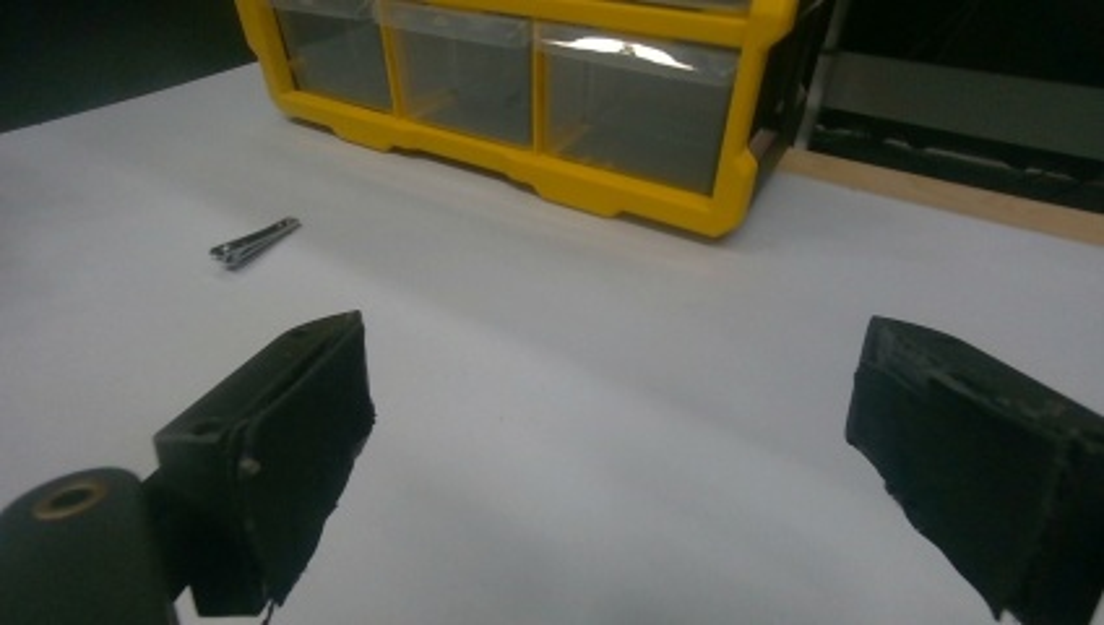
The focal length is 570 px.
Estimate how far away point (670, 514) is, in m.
0.200
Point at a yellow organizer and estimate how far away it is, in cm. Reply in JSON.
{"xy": [626, 102], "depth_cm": 31.8}
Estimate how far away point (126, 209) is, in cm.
36.3
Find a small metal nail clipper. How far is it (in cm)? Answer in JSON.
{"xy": [240, 251], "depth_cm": 31.4}
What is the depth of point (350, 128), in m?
0.433
